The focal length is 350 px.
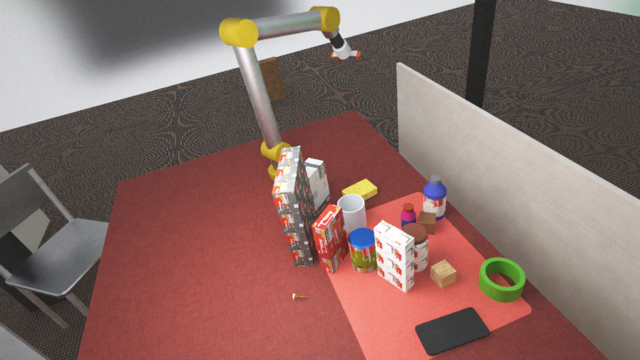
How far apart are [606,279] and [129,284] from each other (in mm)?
1354

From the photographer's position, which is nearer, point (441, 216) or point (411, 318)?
point (411, 318)

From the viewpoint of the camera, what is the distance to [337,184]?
4.228ft

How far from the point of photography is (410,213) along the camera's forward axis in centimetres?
100.2

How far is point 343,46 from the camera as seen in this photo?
135.4cm

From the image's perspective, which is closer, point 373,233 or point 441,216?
point 373,233

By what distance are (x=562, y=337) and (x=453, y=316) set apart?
222 mm

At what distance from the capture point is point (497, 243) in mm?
1360

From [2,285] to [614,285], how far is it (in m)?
2.736

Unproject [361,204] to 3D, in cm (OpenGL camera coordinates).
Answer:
(13.0, -7.7, -109.5)

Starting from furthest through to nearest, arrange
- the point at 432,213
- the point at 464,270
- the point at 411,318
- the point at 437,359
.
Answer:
the point at 432,213
the point at 464,270
the point at 411,318
the point at 437,359

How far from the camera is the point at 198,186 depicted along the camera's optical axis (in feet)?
4.674

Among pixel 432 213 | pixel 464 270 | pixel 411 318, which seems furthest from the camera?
pixel 432 213

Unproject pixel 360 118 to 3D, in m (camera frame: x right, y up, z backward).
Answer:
(0.189, 0.289, -1.647)

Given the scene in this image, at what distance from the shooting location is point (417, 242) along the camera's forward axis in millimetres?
869

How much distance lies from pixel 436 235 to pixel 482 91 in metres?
1.492

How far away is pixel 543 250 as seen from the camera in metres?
1.133

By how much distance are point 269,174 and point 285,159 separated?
1.403 feet

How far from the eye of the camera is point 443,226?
1051 mm

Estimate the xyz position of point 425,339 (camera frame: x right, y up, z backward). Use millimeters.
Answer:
(237, -360, -792)

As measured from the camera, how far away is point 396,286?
0.916 m

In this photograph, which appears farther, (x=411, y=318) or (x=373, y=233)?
(x=373, y=233)

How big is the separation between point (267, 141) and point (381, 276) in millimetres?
626
